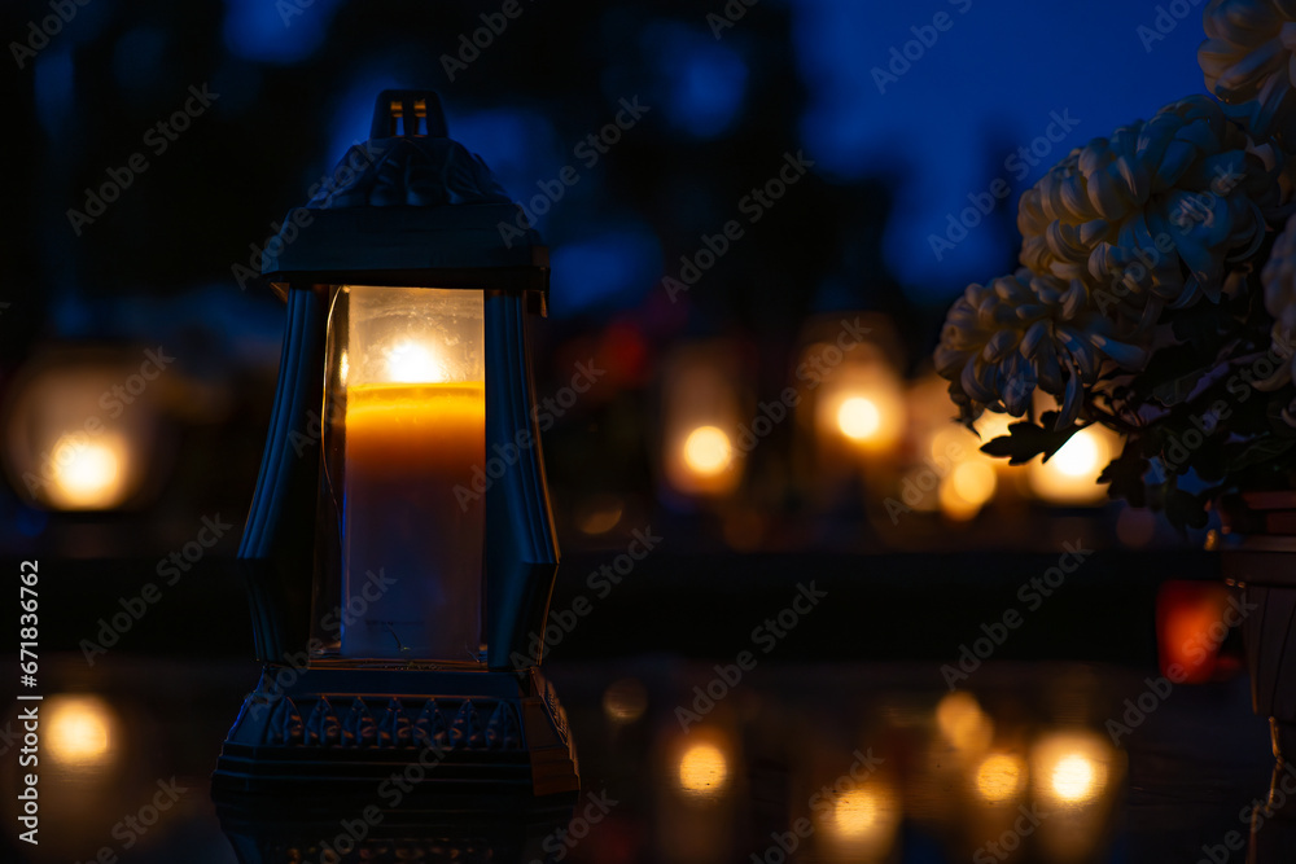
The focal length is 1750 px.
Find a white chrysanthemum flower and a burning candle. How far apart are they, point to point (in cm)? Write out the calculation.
White chrysanthemum flower: pixel (1152, 213), depth ~ 61.6 cm
Burning candle: pixel (412, 476), depth ~ 66.2 cm
Offset in the image plane ~ 28.2 cm
Depth offset = 66.2 - 61.6 = 4.6 cm
Total distance = sqrt(offset in the image plane**2 + depth offset**2) = sqrt(28.2**2 + 4.6**2) = 28.6 cm
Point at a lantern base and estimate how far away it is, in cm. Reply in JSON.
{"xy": [401, 735], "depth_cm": 63.2}
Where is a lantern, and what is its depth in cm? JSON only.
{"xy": [401, 485], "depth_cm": 66.2}
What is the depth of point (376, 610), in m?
0.661
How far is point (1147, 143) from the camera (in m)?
0.605
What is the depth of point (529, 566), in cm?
63.4
